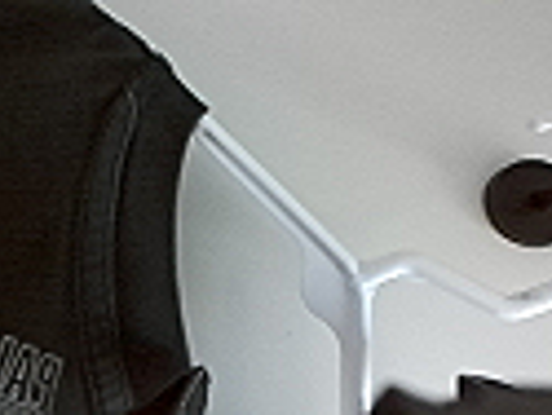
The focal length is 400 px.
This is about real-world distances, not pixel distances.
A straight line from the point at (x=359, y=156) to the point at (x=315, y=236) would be 5 cm long.
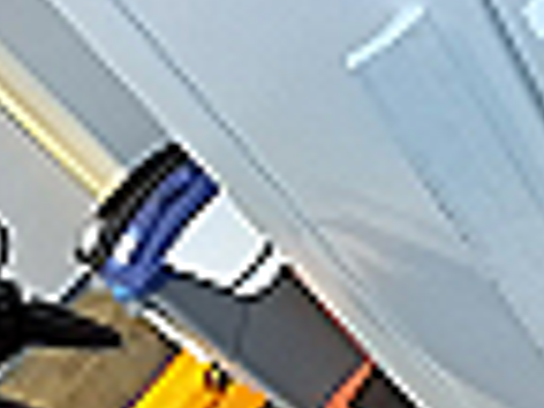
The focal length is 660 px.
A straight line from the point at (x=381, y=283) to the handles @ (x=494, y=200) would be 24 cm long.
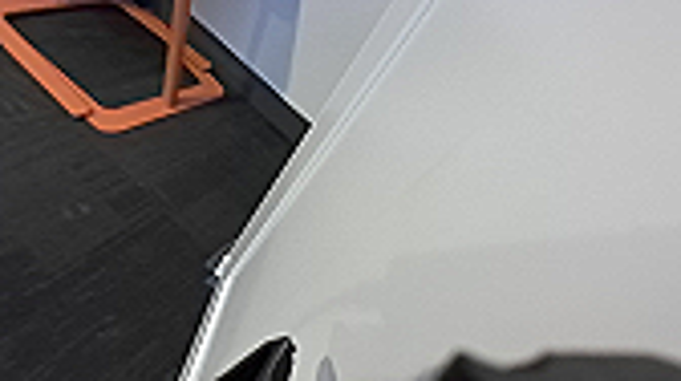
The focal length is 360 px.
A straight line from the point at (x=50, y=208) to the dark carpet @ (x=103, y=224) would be 10 cm long.
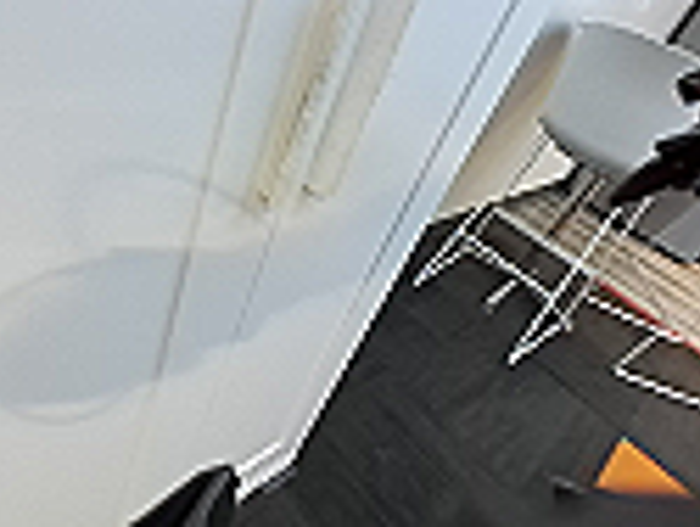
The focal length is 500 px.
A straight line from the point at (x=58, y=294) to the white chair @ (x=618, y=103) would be 171 cm long.
